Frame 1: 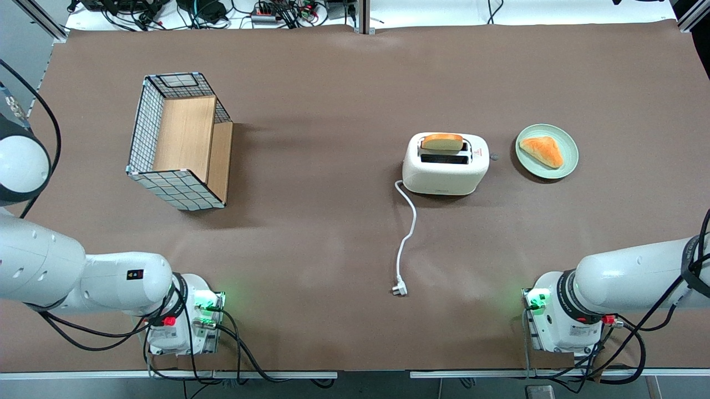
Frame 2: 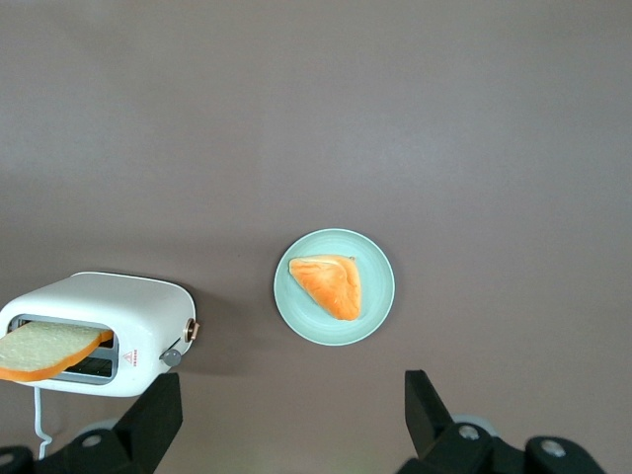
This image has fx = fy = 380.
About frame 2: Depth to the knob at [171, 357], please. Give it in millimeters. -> approx. 529 millimeters
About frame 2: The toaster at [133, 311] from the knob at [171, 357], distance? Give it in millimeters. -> approx. 83 millimeters
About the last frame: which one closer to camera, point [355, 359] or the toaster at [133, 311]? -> the toaster at [133, 311]
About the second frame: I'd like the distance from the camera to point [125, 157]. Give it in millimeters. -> approx. 624 millimeters
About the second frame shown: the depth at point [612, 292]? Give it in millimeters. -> approx. 651 millimeters
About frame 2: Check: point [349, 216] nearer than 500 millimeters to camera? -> no
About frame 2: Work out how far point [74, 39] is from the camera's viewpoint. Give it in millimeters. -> approx. 600 millimeters
